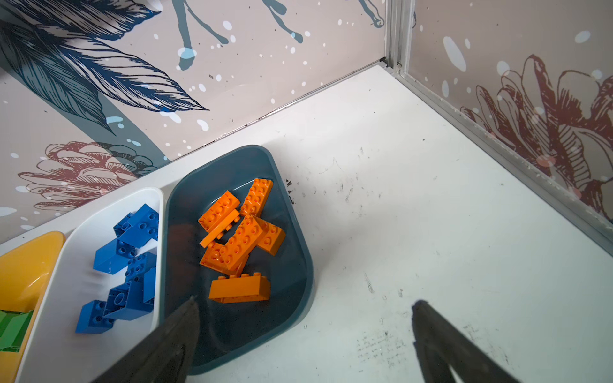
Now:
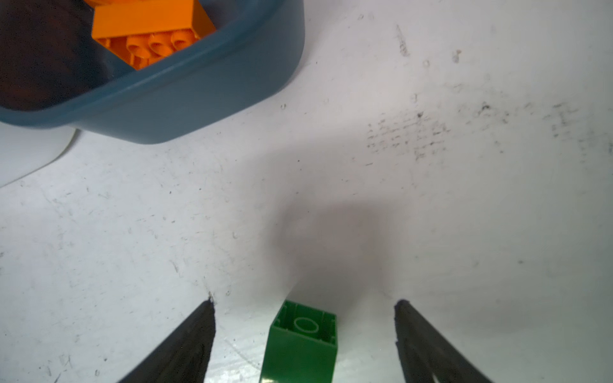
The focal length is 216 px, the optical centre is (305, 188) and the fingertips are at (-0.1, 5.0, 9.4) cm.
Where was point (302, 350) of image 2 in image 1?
out of view
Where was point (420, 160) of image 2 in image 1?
[392, 367]
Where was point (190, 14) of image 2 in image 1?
[258, 288]
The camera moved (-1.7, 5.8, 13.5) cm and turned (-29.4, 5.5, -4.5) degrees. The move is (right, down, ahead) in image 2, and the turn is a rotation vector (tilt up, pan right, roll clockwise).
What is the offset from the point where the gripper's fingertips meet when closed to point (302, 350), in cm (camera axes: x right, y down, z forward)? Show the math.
Match in image 1: out of view, so can't triangulate
Depth ≈ 9.5 cm
Right of the camera ≈ -0.2 cm
Down from the camera ≈ 6.8 cm
Offset = (right, down, depth) - fingertips = (-0.2, 6.8, 9.5) - (-0.1, 5.0, 9.4) = (-0.1, 1.8, 0.1) cm
Between the fingers? maybe
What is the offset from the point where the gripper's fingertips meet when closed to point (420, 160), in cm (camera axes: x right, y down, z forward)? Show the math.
Match in image 1: (392, 367)
Lens distortion: small
Without the rotation = (392, 367) rotated by (29.4, -5.5, 4.5) degrees = (345, 229)
Disparity in x = 345 - 420 = -75 px
Pixels from centre = 345 - 305 = 40 px
Depth = (focal length × move right - pixels from centre × move ahead) / disparity = (216 × (-1.7) - 40 × 13.5) / (-75) = (-367.2 - 540) / (-75) = -907.2 / (-75) = 12.1 cm
Right of the camera = (x - centre x) × depth / focal length = (420 - 305) × 12.1 / 216 = 6.4 cm
Down from the camera = (y - centre y) × depth / focal length = (160 - 188) × 12.1 / 216 = -1.6 cm
Offset = (right, down, depth) - fingertips = (6.4, -1.6, 12.1) - (-0.1, 5.0, 9.4) = (6.5, -6.6, 2.7) cm
Between the fingers? no
